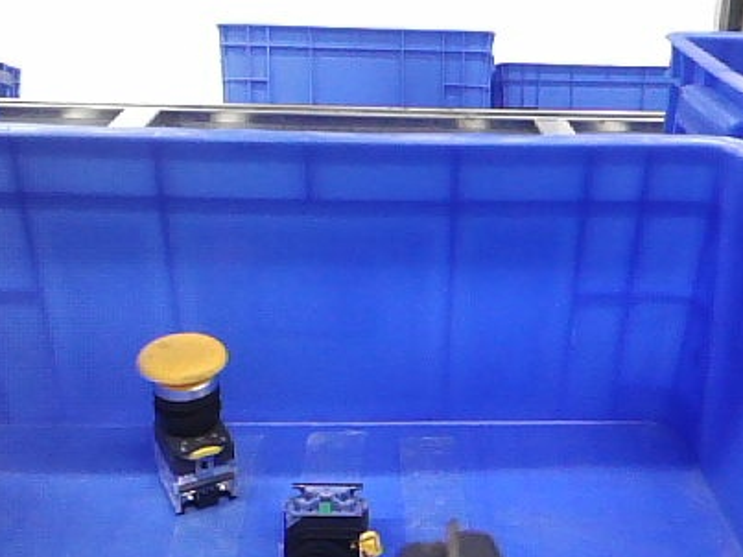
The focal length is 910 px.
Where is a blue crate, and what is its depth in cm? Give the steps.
Pixel: (273, 65)
Opposite edges: (222, 62), (491, 71)
Apparent size = √((491 - 222)² + (71 - 62)²) = 269 px
Physical size ≈ 43.8 cm
Distance = focal length × physical size / apparent size = 910 × 43.8 / 269 = 148.2 cm
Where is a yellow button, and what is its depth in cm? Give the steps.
Pixel: (179, 360)
Opposite edges: (137, 360), (225, 360)
Apparent size = 225 - 137 = 88 px
Physical size ≈ 3.8 cm
Distance = focal length × physical size / apparent size = 910 × 3.8 / 88 = 39.3 cm
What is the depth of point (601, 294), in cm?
47.1
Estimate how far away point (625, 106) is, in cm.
191.3
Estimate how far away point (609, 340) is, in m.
0.48
